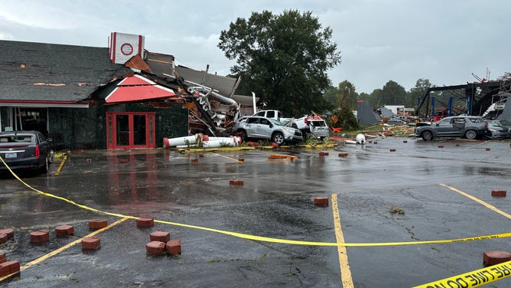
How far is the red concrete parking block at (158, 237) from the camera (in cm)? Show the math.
Endpoints: (149, 235), (170, 237)
Physical span ≈ 27.4 cm
Span in the image = √((170 - 149)² + (237 - 235)²) = 21 px
Focal length ≈ 390 px
Depth = focal length · physical span / span in the image = 390 · 27.4 / 21 = 508.9 cm
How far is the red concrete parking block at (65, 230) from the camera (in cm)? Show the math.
Endpoints: (54, 231), (74, 230)
Physical span ≈ 27.7 cm
Span in the image = √((74 - 54)² + (231 - 230)²) = 20 px
Depth = focal length · physical span / span in the image = 390 · 27.7 / 20 = 540.1 cm
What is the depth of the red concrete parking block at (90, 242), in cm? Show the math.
Endpoints: (81, 242), (100, 242)
Physical span ≈ 25.1 cm
Span in the image = 100 - 81 = 19 px
Depth = focal length · physical span / span in the image = 390 · 25.1 / 19 = 515.2 cm
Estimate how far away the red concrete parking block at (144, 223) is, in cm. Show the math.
Endpoints: (136, 222), (154, 222)
Physical span ≈ 28.3 cm
Span in the image = 154 - 136 = 18 px
Depth = focal length · physical span / span in the image = 390 · 28.3 / 18 = 613.2 cm
